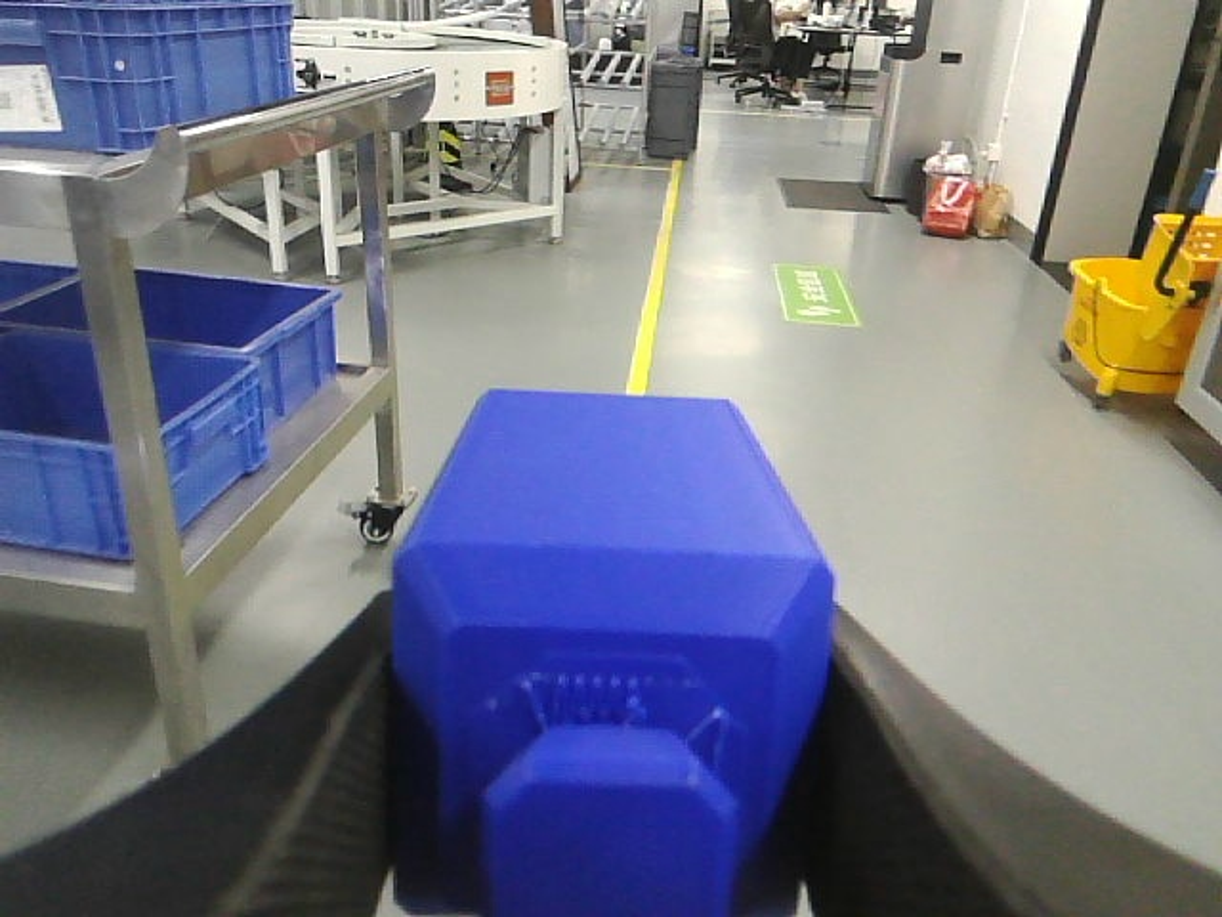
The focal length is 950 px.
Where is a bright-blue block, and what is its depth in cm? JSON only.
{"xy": [608, 564], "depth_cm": 10.2}
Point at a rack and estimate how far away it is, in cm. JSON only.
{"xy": [107, 199], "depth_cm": 94.6}
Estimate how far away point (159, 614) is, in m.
1.165
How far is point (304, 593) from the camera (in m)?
1.795
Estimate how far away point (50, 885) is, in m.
0.061
